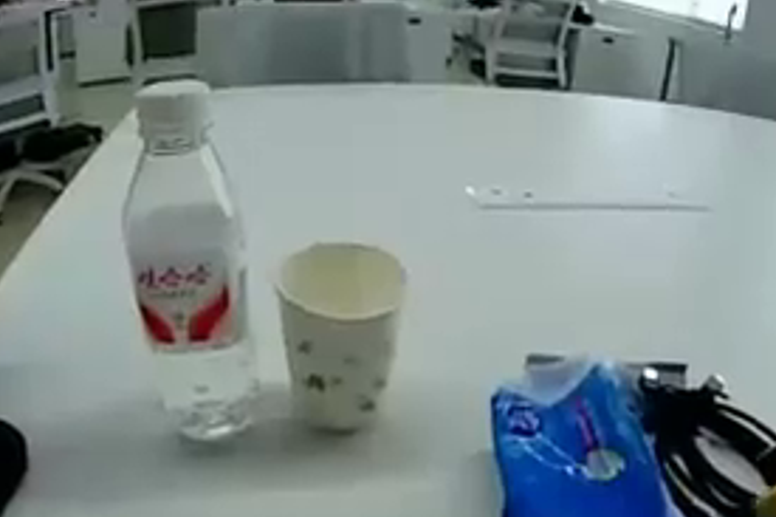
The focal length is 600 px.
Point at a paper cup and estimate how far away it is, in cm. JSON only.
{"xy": [337, 286], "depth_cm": 31.1}
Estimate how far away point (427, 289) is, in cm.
43.5
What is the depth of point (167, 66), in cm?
214.5
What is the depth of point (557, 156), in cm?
75.2
